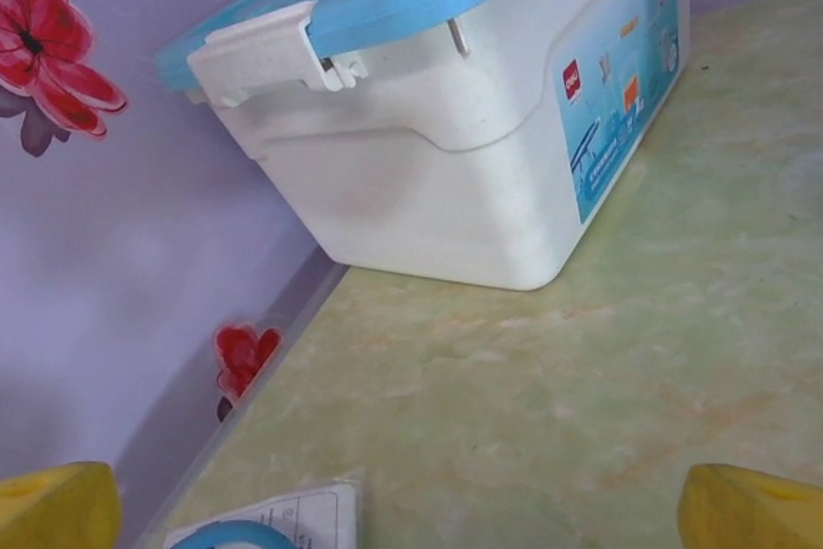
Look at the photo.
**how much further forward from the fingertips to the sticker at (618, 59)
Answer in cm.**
around 27.2 cm

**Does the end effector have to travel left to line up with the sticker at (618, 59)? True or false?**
false

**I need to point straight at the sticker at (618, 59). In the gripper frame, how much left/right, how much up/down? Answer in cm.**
right by 12.3 cm, up by 2.7 cm

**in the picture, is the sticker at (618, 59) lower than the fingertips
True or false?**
false

